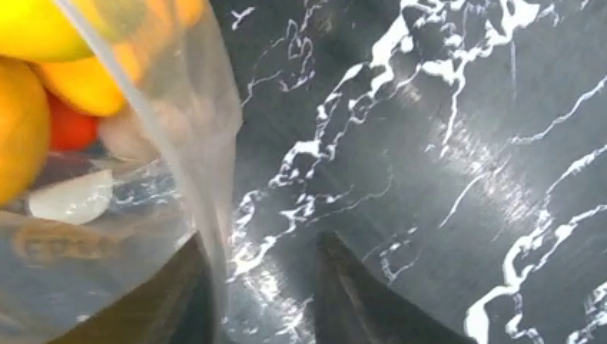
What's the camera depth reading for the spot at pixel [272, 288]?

0.353 meters

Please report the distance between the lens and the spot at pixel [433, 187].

0.349 meters

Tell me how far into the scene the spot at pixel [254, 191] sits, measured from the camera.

0.349 meters

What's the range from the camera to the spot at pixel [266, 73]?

0.344 meters

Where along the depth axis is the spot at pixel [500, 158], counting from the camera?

0.348 meters

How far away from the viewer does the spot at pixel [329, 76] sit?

0.345 meters

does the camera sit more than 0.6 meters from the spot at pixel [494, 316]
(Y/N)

N

